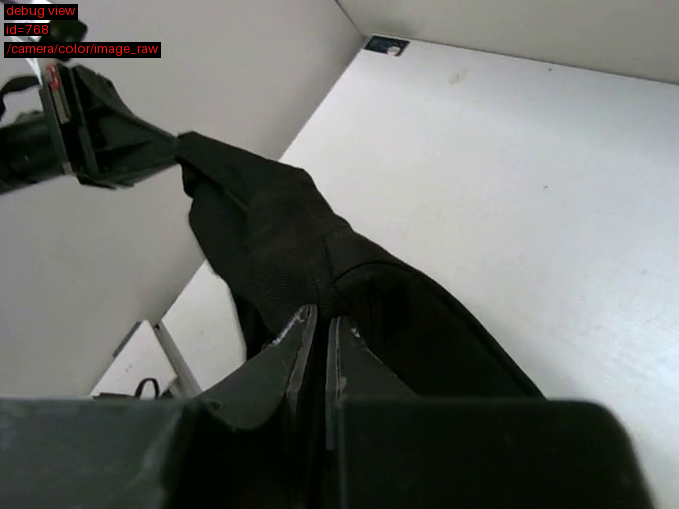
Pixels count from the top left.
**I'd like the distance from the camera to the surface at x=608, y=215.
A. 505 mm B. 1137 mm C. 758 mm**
A. 505 mm

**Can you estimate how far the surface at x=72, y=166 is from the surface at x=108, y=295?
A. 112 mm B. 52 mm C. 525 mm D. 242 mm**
C. 525 mm

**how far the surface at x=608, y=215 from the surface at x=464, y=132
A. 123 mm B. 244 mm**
B. 244 mm

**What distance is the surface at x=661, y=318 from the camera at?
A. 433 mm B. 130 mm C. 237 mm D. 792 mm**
A. 433 mm

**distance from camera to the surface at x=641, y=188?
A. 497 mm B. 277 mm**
A. 497 mm

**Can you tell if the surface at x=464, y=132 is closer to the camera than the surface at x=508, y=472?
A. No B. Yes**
A. No

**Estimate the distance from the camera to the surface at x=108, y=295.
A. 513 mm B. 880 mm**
B. 880 mm

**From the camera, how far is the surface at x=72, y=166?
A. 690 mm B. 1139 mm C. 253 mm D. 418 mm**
D. 418 mm

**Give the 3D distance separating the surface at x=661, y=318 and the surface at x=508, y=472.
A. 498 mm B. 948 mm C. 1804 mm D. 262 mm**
A. 498 mm

